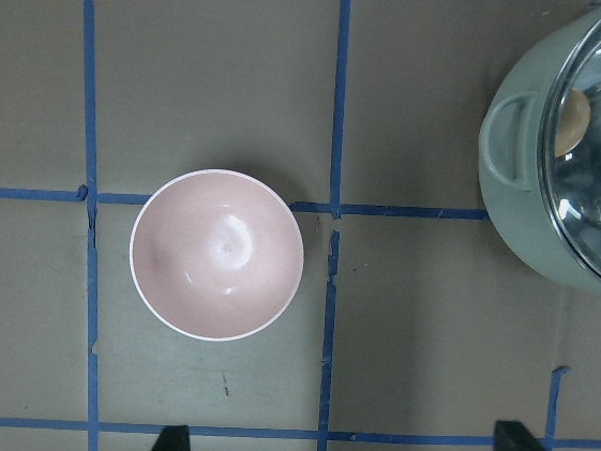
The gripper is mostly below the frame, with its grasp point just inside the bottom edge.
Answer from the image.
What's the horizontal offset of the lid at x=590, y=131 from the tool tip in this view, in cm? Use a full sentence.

The lateral move that lines the hand up with the lid at x=590, y=131 is 25.1 cm right.

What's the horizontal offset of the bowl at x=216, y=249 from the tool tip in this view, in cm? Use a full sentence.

The lateral move that lines the hand up with the bowl at x=216, y=249 is 9.4 cm left.

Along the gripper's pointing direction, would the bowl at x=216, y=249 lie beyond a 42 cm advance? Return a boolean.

False

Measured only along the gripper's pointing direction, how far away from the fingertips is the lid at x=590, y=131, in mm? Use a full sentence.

In the pointing direction, the distance still to close between the jaws and the lid at x=590, y=131 is 302 mm.

